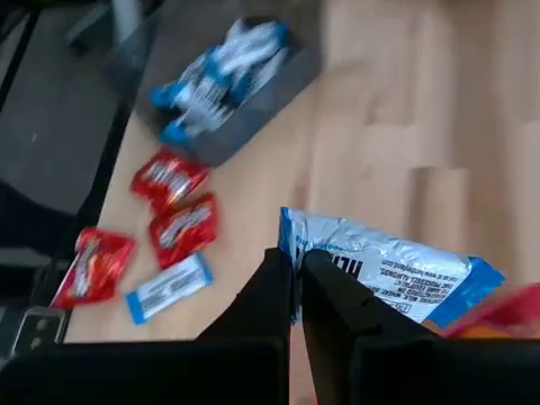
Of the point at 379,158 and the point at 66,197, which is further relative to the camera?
the point at 66,197

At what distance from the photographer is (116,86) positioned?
448 mm

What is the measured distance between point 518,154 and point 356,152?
134 mm

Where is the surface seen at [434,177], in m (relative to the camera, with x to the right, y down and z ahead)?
(0.145, -0.022, 0.320)

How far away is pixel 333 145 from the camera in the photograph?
35.4 centimetres

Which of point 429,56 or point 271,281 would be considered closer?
point 271,281

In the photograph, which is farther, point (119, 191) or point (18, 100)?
point (18, 100)

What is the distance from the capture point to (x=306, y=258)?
0.322ft

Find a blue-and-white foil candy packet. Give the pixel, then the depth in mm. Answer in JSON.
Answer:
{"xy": [384, 273], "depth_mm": 114}

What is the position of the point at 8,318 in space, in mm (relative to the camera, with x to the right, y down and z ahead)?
(-239, 106, 326)

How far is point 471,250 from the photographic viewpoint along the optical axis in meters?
0.296

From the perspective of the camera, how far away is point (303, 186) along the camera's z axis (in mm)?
350

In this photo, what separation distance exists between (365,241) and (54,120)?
1894 mm

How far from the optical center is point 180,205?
361mm

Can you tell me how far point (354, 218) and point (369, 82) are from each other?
0.141m

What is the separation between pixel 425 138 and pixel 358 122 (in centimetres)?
6.4

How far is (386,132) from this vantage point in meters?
0.344

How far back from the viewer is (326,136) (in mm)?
358
